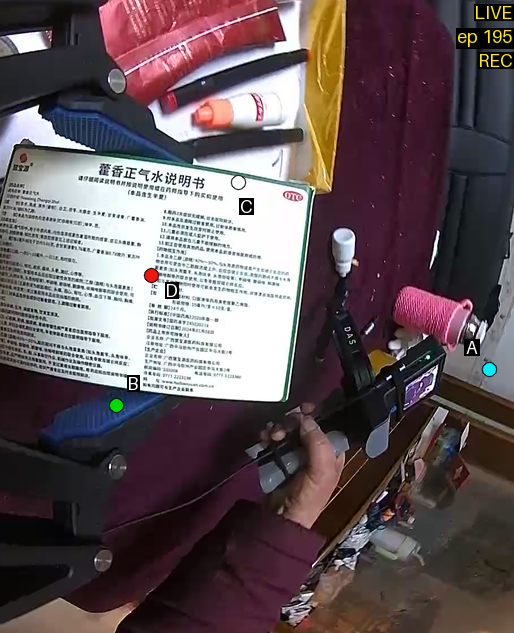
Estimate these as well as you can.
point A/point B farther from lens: point A
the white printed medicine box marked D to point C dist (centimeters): 4
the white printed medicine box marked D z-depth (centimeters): 9
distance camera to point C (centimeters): 10
